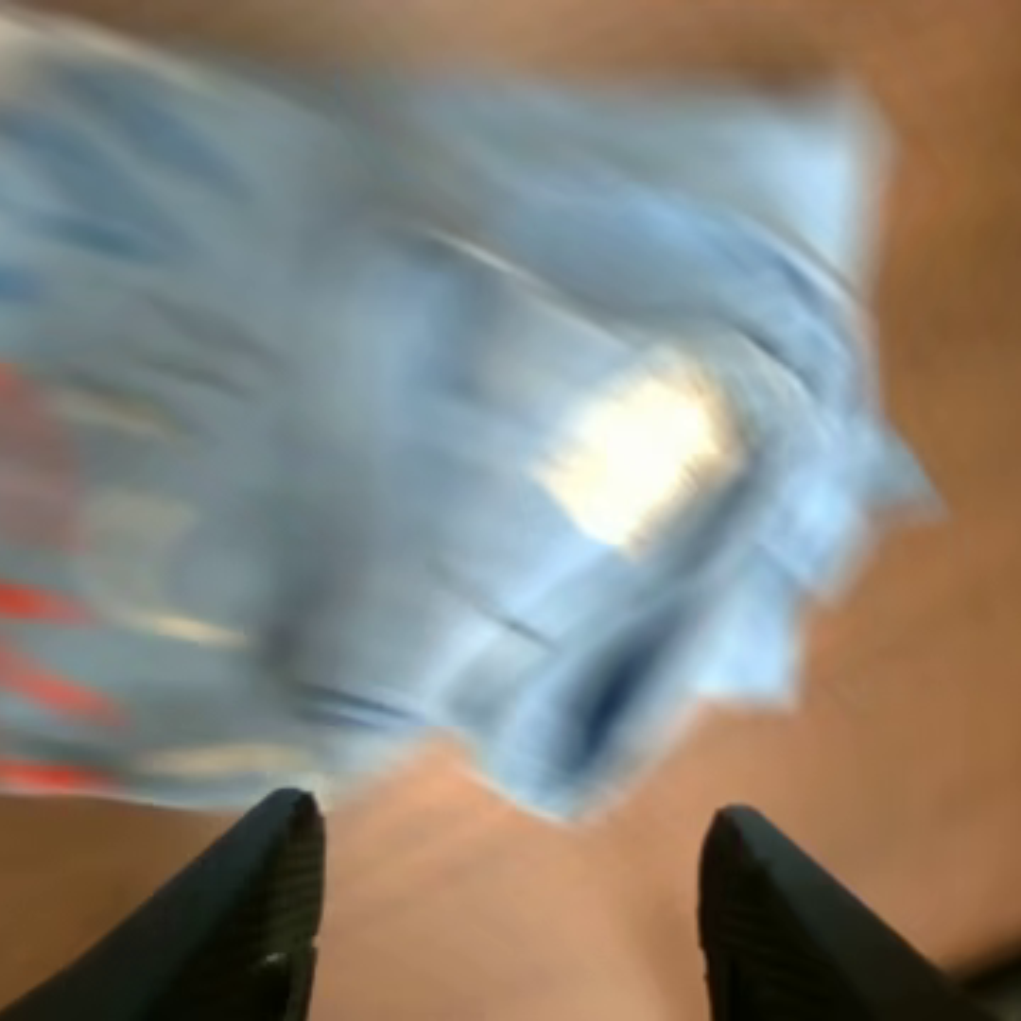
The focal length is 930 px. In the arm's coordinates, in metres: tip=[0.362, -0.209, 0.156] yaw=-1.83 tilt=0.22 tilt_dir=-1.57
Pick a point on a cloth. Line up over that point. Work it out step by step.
Cloth: pixel (361, 367)
Spot straight below the gripper: (383, 405)
Error right in the picture: about -0.005 m
Error up in the picture: about 0.010 m
Picture right, in the arm's axes = (cos(yaw), sin(yaw)) = (cos(-1.83), sin(-1.83)) = (-0.256, -0.967)
Picture up, in the arm's axes = (-sin(yaw), cos(yaw)) = (0.967, -0.256)
Move = error right * picture right + error up * picture up = -0.005 * (-0.256, -0.967) + 0.010 * (0.967, -0.256) = (0.011, 0.002) m
New position = tip + move = (0.362, -0.209) + (0.011, 0.002) = (0.373, -0.207) m
Length of the move = sqrt(0.011^2 + 0.002^2) = 0.011 m
Lined up to begin with (within 0.02 m)? 0.011 < 0.02, so yes
